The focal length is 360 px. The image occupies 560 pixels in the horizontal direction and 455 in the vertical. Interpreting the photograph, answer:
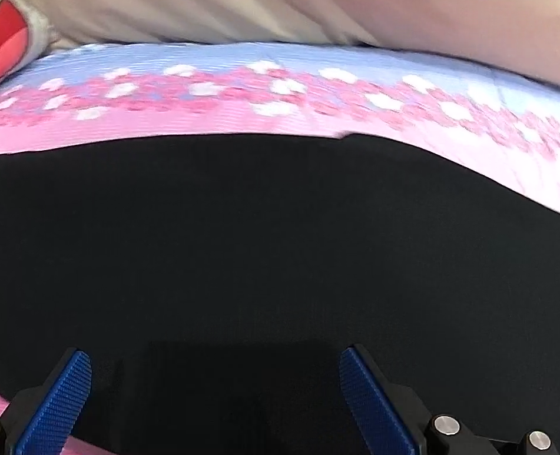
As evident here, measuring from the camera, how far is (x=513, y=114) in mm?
380

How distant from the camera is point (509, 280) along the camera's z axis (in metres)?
0.195

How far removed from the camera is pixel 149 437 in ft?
0.415

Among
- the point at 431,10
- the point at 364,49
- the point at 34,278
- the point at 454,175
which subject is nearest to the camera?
the point at 34,278

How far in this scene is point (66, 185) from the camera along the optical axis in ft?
0.717

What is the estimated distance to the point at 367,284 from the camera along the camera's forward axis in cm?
18.5

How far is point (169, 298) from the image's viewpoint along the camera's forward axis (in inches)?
6.81

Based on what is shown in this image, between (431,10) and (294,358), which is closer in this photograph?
(294,358)

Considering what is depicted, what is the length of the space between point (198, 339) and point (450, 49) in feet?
1.566

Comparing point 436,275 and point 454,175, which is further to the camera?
point 454,175

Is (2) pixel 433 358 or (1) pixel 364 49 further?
(1) pixel 364 49

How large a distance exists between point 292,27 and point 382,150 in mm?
290

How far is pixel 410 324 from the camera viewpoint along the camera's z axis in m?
0.171

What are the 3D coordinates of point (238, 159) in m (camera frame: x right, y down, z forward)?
(-0.026, -0.044, 0.232)

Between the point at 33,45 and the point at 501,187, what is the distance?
0.647 meters

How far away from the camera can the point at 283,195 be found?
218mm

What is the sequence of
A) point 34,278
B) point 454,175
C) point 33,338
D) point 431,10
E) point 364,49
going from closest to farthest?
point 33,338, point 34,278, point 454,175, point 431,10, point 364,49

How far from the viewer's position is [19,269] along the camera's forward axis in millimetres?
175

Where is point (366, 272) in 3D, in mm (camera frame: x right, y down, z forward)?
(46, 23, 189)

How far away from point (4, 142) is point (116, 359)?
31.5 centimetres

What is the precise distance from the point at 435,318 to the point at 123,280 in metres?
0.165

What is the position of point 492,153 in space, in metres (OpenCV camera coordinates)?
(0.213, -0.075, 0.312)

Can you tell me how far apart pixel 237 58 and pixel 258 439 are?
1.404 feet
